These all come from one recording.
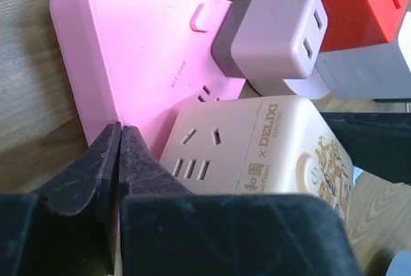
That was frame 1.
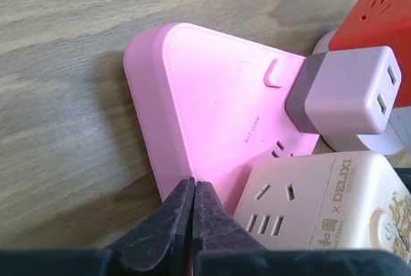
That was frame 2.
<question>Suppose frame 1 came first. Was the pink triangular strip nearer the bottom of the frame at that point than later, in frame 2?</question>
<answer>no</answer>
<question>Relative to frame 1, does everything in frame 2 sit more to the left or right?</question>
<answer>right</answer>
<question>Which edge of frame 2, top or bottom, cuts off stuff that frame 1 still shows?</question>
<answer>bottom</answer>
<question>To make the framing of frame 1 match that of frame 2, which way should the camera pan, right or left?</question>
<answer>left</answer>
